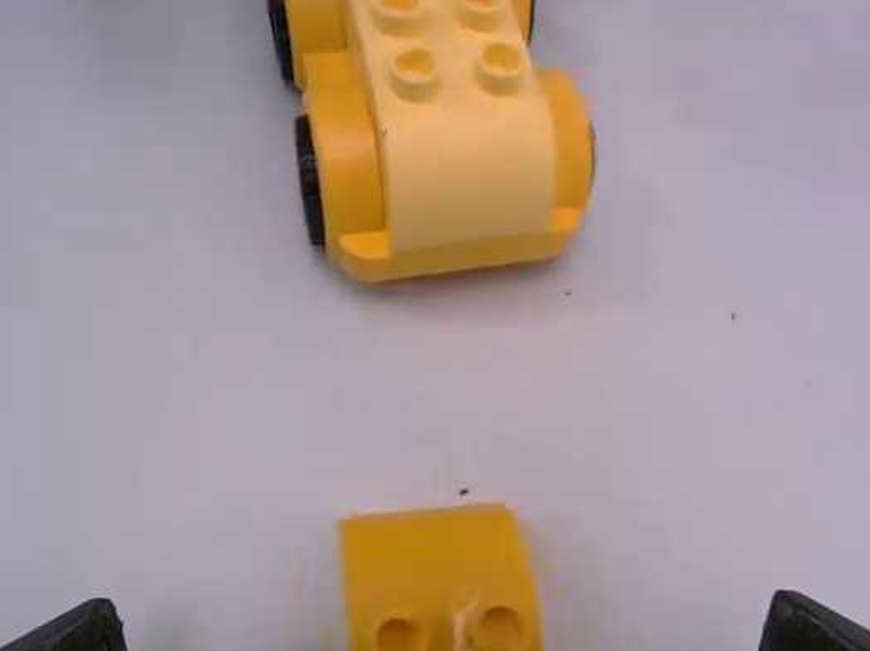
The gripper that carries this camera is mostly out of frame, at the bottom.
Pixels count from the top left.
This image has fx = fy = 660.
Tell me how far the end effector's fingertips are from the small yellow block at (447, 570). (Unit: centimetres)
1.2 centimetres
